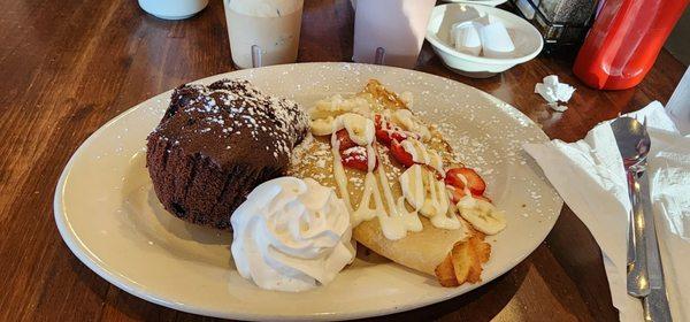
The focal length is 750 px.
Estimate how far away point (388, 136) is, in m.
0.492
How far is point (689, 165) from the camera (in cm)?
49.9
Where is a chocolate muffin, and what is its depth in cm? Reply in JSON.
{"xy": [220, 147], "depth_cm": 41.6}
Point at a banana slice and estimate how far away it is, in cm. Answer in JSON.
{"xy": [482, 215], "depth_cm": 45.0}
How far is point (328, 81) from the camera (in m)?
0.555
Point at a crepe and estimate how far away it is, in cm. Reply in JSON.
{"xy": [369, 232], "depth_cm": 43.2}
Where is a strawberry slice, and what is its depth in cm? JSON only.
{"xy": [469, 178], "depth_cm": 48.5}
